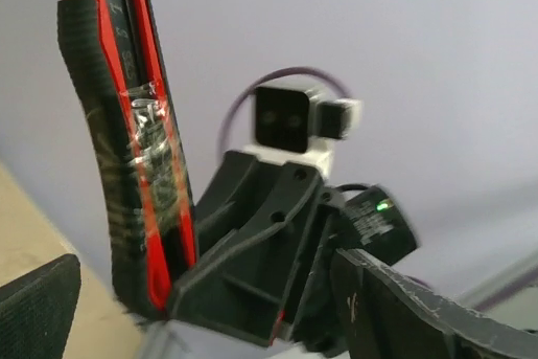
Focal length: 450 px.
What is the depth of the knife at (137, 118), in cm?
15.0
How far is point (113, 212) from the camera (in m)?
0.149
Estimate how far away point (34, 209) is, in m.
0.736
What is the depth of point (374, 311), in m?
0.113
